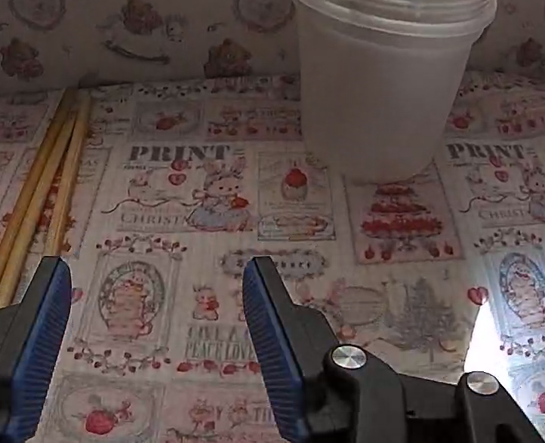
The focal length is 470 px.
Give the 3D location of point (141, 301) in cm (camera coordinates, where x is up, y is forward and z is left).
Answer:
(-3.4, 18.5, 5.3)

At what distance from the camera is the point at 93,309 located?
0.181 meters

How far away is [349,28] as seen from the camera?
0.162 meters

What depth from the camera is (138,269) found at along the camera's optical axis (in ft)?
0.638

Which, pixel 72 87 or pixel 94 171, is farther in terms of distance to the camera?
pixel 72 87

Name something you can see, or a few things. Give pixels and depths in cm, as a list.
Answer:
- tablecloth (535,281): 19.4 cm
- loose chopsticks (29,216): 20.0 cm

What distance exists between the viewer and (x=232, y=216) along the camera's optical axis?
0.213 m

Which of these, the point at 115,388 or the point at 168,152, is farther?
the point at 168,152

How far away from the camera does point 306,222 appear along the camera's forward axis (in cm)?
21.4

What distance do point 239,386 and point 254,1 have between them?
7.72 inches

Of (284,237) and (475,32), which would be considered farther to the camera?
(284,237)

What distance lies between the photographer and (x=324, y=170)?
0.770ft

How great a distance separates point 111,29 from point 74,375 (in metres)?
0.192

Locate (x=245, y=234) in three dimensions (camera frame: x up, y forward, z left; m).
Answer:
(-0.006, 0.208, 0.012)

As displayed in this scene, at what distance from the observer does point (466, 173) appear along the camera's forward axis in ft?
0.773

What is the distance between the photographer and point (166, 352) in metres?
0.172

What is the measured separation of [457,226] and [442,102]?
0.192 ft

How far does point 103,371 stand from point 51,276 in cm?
8.2
